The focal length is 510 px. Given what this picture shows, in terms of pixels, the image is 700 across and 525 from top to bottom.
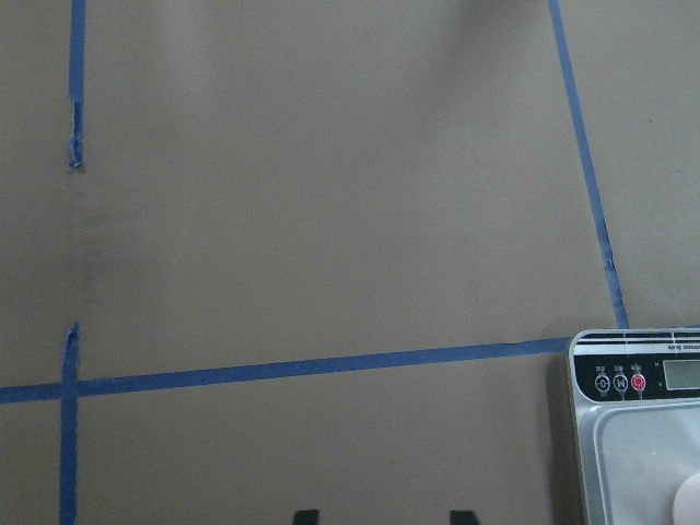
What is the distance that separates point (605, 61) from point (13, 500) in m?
0.561

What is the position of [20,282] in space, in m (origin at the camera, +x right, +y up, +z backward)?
(-0.213, -0.011, -0.327)

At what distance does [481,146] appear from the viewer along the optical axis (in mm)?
414

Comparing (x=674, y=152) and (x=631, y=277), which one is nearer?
(x=631, y=277)

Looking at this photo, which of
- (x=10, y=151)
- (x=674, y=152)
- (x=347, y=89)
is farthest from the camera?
(x=674, y=152)

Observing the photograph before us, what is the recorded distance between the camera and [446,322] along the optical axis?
0.375 meters

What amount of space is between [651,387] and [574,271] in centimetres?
10.0

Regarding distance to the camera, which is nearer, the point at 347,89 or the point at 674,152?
the point at 347,89

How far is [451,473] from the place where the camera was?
0.351m

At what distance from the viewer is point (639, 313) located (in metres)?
0.407

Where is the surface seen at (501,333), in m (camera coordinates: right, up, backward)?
(0.113, -0.051, -0.381)

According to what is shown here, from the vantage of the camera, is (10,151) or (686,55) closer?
(10,151)

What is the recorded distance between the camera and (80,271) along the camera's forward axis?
0.335 metres

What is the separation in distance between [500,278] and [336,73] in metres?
0.206

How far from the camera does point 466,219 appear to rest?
397 millimetres

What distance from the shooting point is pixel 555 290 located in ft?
1.304

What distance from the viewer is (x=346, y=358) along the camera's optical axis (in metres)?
0.356

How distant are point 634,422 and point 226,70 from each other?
1.275ft

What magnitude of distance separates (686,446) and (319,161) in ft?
1.081

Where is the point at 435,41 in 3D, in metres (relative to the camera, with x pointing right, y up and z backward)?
(0.072, 0.189, -0.429)

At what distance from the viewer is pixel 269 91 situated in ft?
1.279

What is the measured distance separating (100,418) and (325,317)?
157 millimetres

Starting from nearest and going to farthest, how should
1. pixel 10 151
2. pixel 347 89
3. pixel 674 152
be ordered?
pixel 10 151 → pixel 347 89 → pixel 674 152
